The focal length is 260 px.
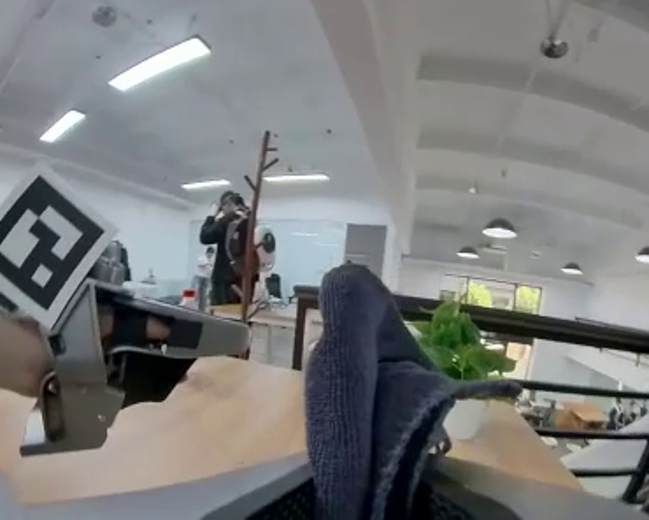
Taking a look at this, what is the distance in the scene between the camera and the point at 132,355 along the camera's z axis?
16.8 cm

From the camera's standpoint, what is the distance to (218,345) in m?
0.181

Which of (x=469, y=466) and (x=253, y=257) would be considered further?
(x=253, y=257)

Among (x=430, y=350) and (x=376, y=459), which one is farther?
(x=430, y=350)

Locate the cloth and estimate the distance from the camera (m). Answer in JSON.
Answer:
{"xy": [360, 382], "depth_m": 0.077}

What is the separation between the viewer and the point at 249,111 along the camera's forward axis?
3.945 metres

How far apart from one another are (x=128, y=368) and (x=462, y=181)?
5.631 metres

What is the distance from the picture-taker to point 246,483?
0.203 feet

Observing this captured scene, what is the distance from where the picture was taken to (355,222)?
5603 mm

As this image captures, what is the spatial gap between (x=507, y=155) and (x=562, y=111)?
49.93 inches

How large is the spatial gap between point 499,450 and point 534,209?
6.167 m

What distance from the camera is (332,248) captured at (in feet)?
18.749

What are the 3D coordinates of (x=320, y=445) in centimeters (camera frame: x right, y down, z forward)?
(-0.3, 5.7, 7.0)

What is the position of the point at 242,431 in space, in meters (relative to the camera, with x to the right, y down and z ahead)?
(-0.156, 0.295, 0.405)

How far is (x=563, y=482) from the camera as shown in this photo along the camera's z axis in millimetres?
222

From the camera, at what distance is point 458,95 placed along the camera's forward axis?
9.570 feet

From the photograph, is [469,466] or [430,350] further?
[430,350]

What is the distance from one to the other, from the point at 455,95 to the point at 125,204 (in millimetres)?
6557
